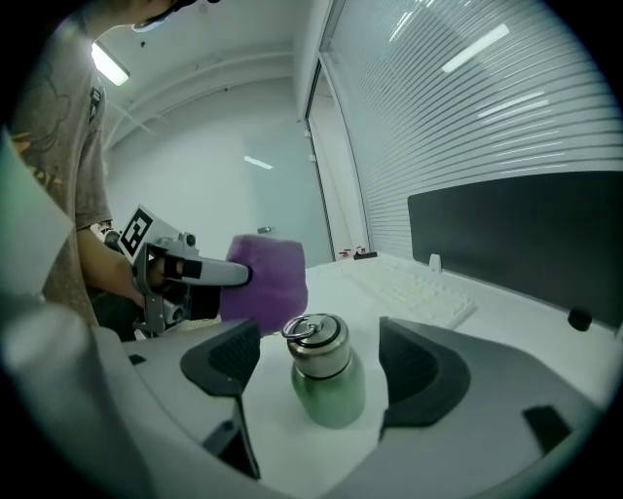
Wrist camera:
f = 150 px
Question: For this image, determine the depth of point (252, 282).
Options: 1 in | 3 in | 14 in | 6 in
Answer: 6 in

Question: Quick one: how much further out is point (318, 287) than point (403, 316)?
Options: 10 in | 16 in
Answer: 10 in

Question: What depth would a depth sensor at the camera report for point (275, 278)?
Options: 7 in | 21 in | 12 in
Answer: 7 in

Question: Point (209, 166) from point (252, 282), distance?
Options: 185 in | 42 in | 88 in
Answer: 88 in

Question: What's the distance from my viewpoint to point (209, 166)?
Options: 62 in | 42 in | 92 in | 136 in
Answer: 62 in

